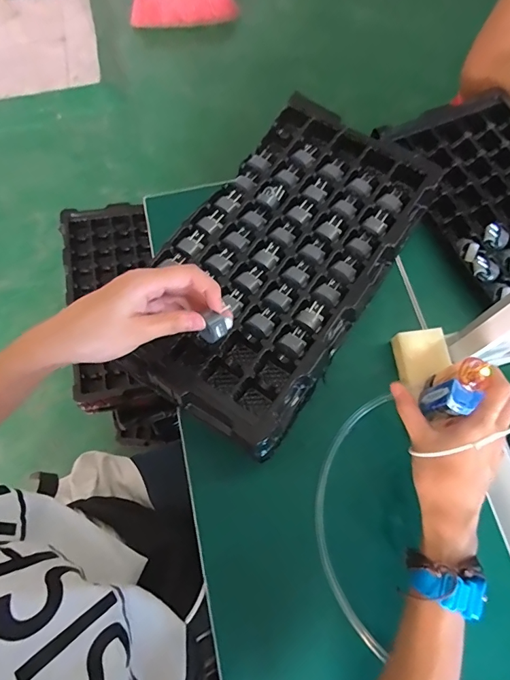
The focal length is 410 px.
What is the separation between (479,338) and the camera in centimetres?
40.2

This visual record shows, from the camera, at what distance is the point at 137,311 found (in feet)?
1.012

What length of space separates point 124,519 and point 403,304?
15.94 inches

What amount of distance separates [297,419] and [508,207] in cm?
37.2

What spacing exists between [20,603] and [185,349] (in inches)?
9.36

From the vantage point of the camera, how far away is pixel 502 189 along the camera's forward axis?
1.698 ft

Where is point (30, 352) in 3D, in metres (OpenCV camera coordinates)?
(-0.164, 0.009, 0.300)

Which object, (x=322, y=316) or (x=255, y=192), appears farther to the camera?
(x=255, y=192)

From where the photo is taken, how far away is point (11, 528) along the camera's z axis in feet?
0.940

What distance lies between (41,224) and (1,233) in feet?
0.470

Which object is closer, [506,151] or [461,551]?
[461,551]

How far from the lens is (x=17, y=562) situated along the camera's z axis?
0.242 m

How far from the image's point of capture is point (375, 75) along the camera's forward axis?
1809 mm

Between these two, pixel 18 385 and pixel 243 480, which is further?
pixel 243 480

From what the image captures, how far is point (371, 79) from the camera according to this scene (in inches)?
70.70

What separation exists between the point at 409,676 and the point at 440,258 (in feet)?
1.515

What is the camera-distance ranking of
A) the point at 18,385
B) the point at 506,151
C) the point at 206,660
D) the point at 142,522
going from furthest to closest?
the point at 506,151, the point at 142,522, the point at 206,660, the point at 18,385

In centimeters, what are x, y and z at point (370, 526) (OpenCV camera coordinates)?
(11.5, 18.7, 41.2)

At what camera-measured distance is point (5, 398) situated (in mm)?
315

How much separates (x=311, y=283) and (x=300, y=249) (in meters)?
0.042

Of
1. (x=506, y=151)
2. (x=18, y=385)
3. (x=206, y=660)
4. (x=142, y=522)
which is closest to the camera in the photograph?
(x=18, y=385)

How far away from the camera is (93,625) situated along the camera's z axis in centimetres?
24.8

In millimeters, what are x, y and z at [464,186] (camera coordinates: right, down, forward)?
(262, -192, 516)
